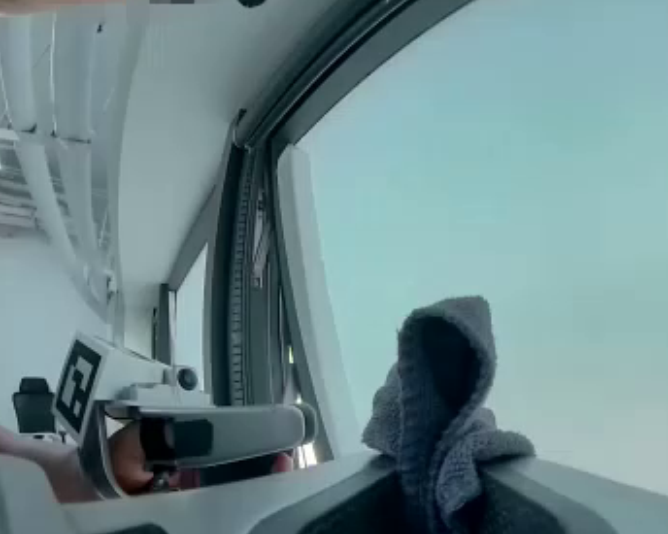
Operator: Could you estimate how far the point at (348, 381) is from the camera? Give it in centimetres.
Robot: ~50.0 centimetres
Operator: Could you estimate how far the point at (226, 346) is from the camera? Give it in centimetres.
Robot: ~52.4 centimetres
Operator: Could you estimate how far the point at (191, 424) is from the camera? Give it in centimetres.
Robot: ~14.2 centimetres
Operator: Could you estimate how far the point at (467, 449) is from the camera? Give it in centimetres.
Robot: ~6.4 centimetres
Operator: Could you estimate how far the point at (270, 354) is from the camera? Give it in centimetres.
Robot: ~53.2 centimetres
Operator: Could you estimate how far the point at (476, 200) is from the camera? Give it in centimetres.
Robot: ~31.4 centimetres
